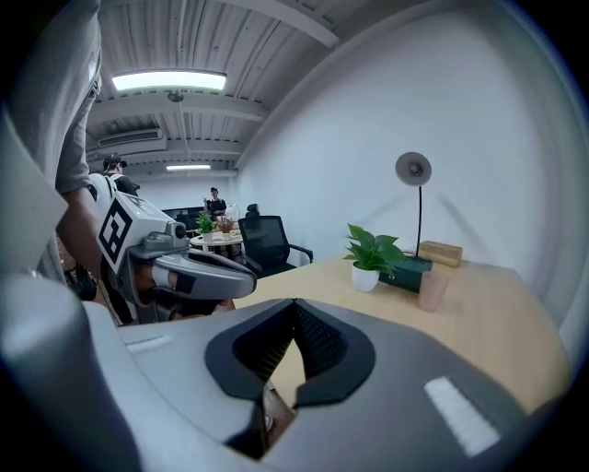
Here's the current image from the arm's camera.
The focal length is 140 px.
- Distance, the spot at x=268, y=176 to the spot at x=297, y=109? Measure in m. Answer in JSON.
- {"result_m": 1.19}
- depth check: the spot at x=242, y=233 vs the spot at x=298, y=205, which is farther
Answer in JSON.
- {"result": "spot at x=298, y=205"}
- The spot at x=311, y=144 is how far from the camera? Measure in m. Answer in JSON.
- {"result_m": 1.36}
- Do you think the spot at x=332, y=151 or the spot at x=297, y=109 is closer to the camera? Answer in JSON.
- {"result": "spot at x=332, y=151"}
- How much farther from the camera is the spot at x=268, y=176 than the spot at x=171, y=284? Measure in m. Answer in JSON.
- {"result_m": 2.23}
